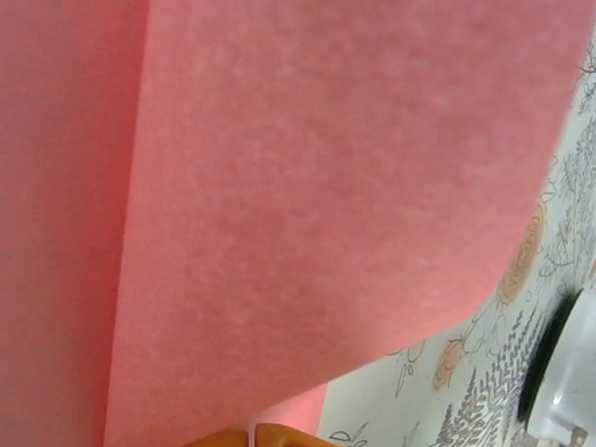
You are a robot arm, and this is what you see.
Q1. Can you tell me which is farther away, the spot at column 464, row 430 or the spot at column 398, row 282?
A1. The more distant is the spot at column 464, row 430.

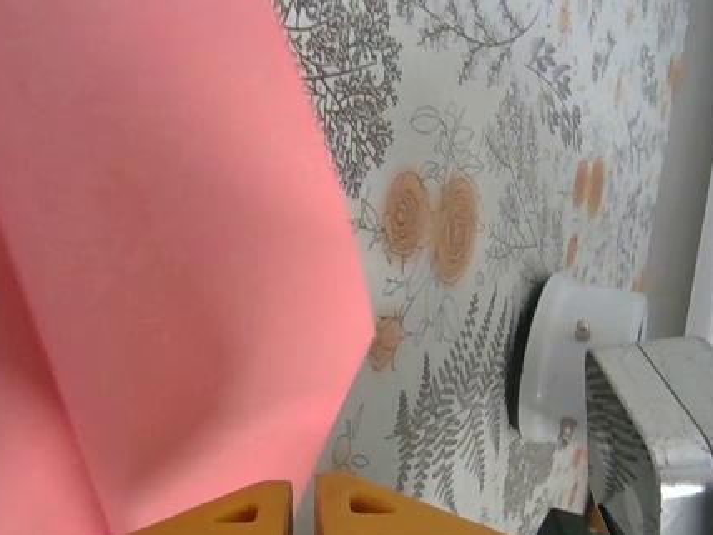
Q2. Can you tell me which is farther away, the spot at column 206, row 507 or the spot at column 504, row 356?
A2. The more distant is the spot at column 504, row 356.

